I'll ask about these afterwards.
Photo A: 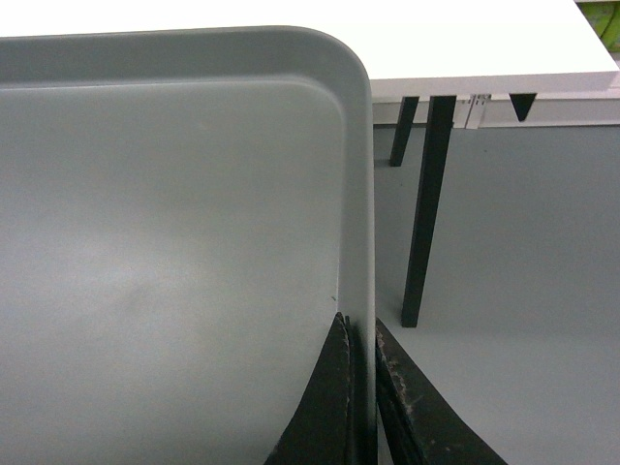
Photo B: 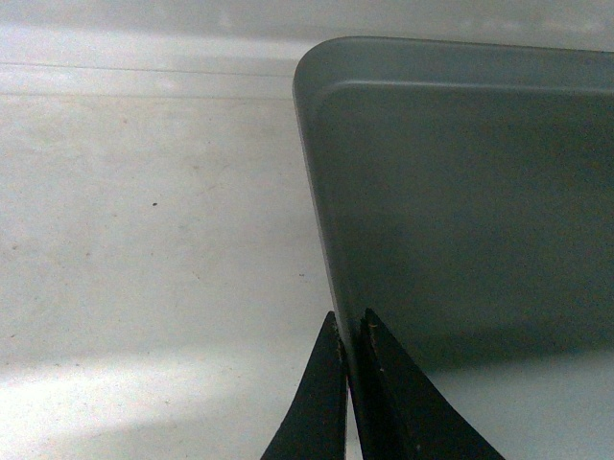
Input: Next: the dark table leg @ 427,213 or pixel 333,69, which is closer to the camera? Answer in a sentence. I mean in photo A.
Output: Of the dark table leg @ 427,213 and pixel 333,69, the one in front from the camera's view is pixel 333,69.
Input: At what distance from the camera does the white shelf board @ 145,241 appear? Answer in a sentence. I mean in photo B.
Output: From the lens, the white shelf board @ 145,241 is about 22.1 cm away.
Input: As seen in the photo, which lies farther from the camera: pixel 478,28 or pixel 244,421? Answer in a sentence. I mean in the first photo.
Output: Of pixel 478,28 and pixel 244,421, the one with the larger depth is pixel 478,28.
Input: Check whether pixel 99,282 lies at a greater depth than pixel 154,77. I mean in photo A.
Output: no
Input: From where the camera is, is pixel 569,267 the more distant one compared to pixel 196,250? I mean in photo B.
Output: no
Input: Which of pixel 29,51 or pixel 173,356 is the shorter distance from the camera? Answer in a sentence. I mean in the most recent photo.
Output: Comparing how far pixel 29,51 and pixel 173,356 are from the camera, the nearer is pixel 173,356.
